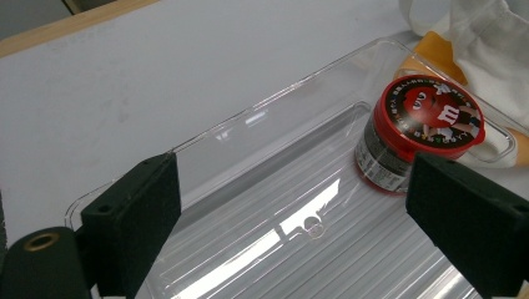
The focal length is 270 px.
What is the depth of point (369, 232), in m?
0.211
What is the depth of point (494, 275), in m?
0.064
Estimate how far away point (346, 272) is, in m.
0.198
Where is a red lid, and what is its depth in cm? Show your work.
Pixel: (427, 115)
Edge pixels: (375, 121), (480, 112)
Size in the image = √((480 - 375)² + (121 - 112)²) = 105 px
Real size ≈ 6.6 cm
Distance from the camera = focal length × real size / size in the image = 270 × 6.6 / 105 = 17.0 cm
